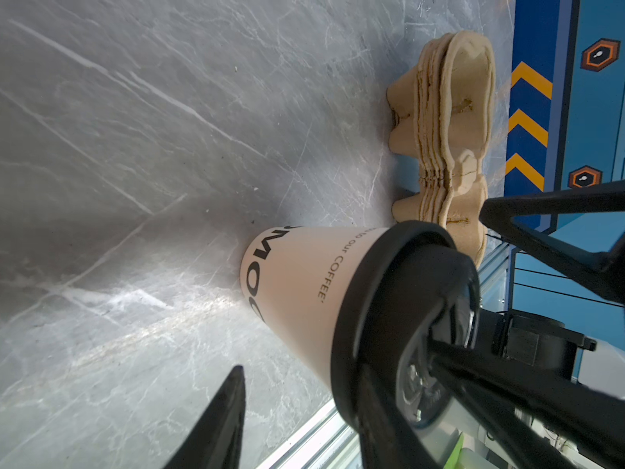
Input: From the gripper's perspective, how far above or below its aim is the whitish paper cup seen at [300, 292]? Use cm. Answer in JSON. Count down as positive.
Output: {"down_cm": -1.2}
